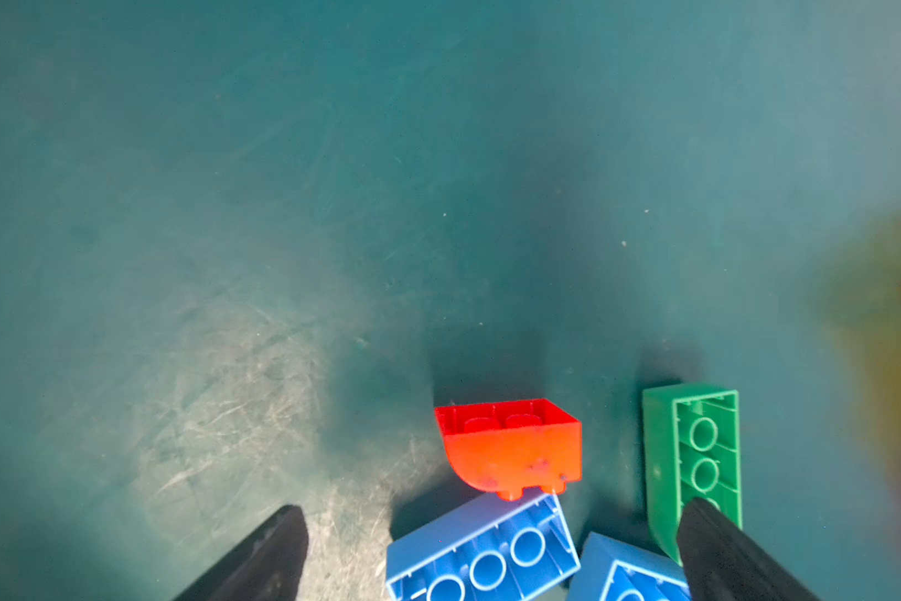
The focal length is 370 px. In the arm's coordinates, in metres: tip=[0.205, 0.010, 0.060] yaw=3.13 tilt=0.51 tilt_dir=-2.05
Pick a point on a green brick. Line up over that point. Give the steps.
Green brick: pixel (691, 426)
Spot straight below the gripper: (462, 473)
Offset right in the picture ≈ 0.096 m
Offset up in the picture ≈ 0.004 m
Picture right, in the arm's axes = (cos(yaw), sin(yaw)) = (cos(3.13), sin(3.13)) = (-1.000, 0.012)
Picture up, in the arm's axes = (-sin(yaw), cos(yaw)) = (-0.012, -1.000)
Move = offset right × picture right + offset up × picture up = 0.096 × (-1.000, 0.012) + 0.004 × (-0.012, -1.000) = (-0.096, -0.003) m
Target = tip + move = (0.205, 0.010) + (-0.096, -0.003) = (0.109, 0.007) m
Distance to move = √((-0.096)² + (-0.003)²) = 0.096 m
Lined up before moving (within 0.02 m)? 0.096 ≥ 0.02, so no
